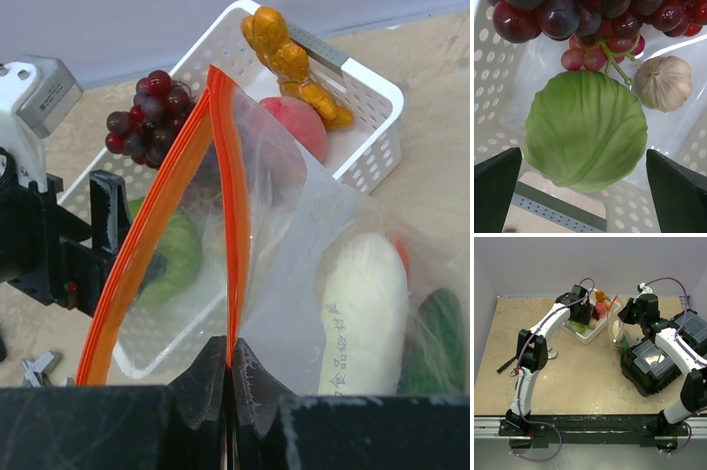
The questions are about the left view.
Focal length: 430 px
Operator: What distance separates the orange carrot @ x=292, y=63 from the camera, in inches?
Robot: 13.6 inches
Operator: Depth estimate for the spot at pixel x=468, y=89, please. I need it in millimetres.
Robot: 360 millimetres
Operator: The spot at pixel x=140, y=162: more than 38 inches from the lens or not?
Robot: no
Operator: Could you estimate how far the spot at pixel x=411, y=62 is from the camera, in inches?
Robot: 15.4 inches
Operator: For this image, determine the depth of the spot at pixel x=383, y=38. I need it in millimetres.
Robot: 411 millimetres
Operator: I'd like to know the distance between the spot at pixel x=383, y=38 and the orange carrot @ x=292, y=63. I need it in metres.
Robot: 0.129 metres
